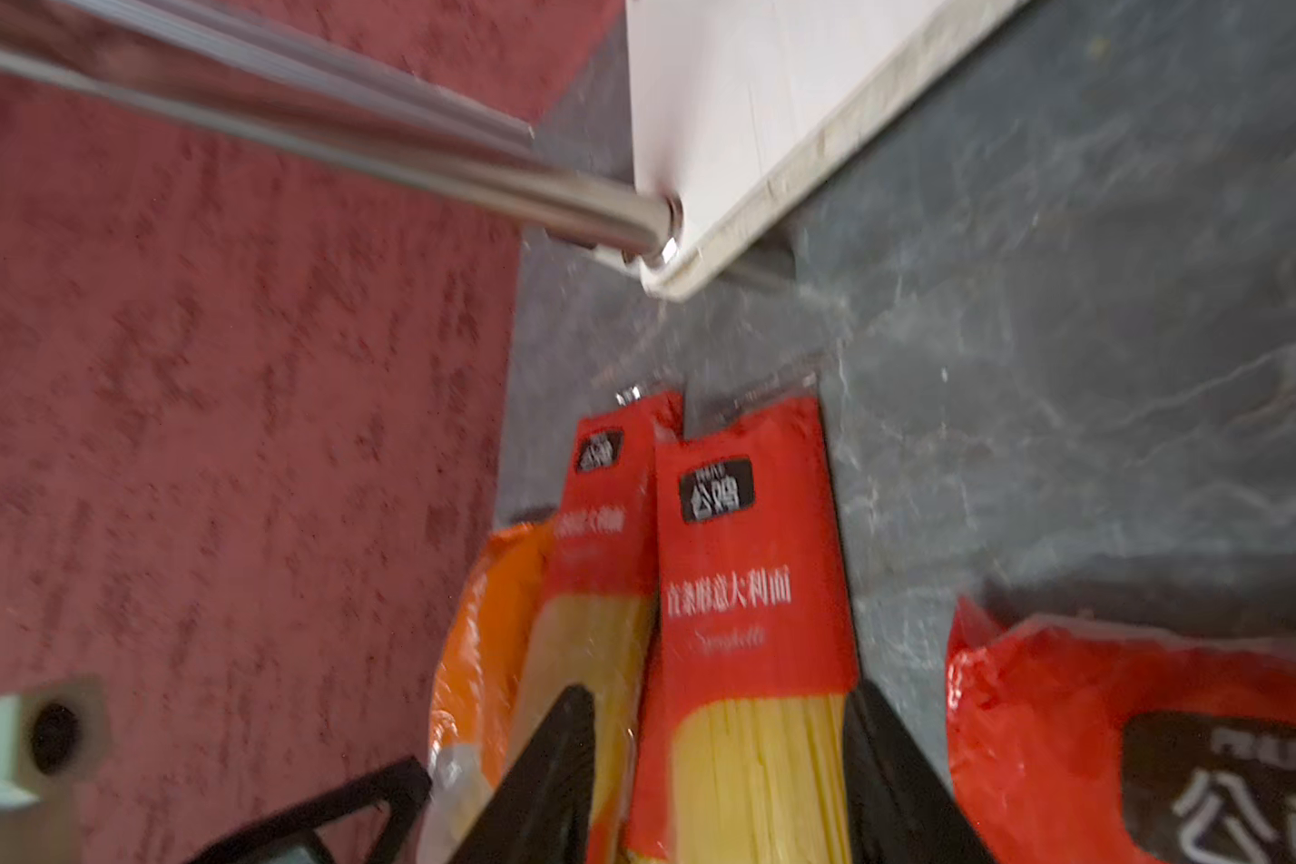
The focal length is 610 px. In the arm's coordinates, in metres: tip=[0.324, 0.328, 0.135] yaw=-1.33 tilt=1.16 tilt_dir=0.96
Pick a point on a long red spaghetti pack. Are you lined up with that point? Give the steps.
Long red spaghetti pack: pixel (1284, 786)
Going straight down, the gripper lands at: (1039, 667)
Error right in the image ≈ 0.044 m
Error up in the image ≈ -0.012 m
Image right, in the arm's axes = (cos(yaw), sin(yaw)) = (cos(-1.33), sin(-1.33)) = (0.238, -0.971)
Image up, in the arm's axes = (-sin(yaw), cos(yaw)) = (0.971, 0.238)
Move = error right · image right + error up · image up = 0.044 · (0.238, -0.971) + (-0.012) · (0.971, 0.238) = (-0.001, -0.046) m
Target = tip + move = (0.324, 0.328) + (-0.001, -0.046) = (0.323, 0.282) m
Length of the move = √((-0.001)² + (-0.046)²) = 0.046 m
Lined up (within 0.02 m)? 0.046 ≥ 0.02, so no
